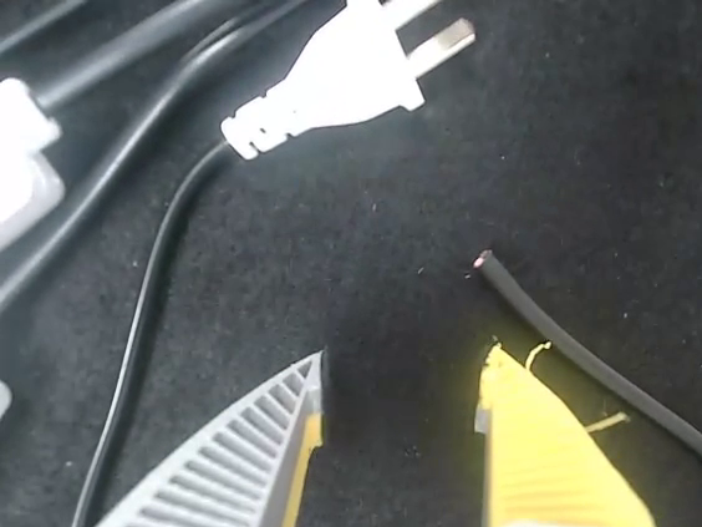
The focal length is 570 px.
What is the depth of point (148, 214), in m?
0.122
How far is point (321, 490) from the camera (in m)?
0.137
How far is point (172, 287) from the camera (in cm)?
12.5
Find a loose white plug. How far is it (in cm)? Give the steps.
Position in the image: (335, 70)
Endpoints: (308, 41), (380, 115)
Span in pixels = sqrt((380 - 308)**2 + (115 - 41)**2) = 103 px
Real span ~ 2.0 cm
Depth = focal length * real span / span in pixels = 570 * 2.0 / 103 = 11.1 cm
